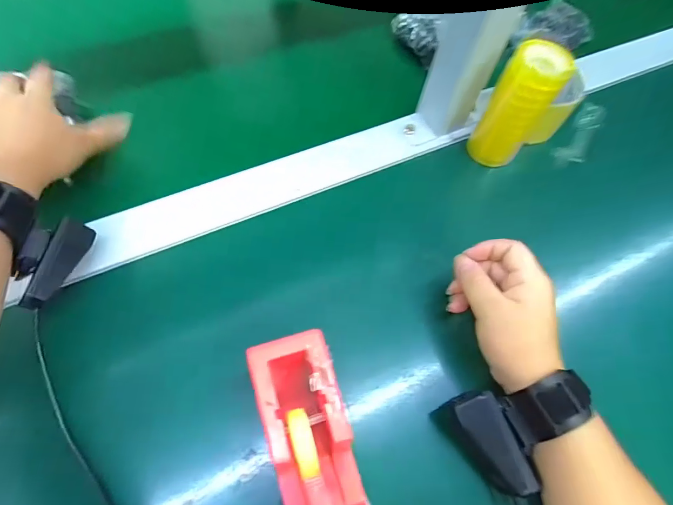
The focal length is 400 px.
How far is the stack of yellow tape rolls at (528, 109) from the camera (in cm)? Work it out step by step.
Edge pixels: (552, 41), (488, 167)
Physical span: about 13.4 cm
Apparent span = sqrt((552 - 488)^2 + (167 - 41)^2) = 141 px
Depth = focal length * physical span / apparent span = 400 * 13.4 / 141 = 38.0 cm
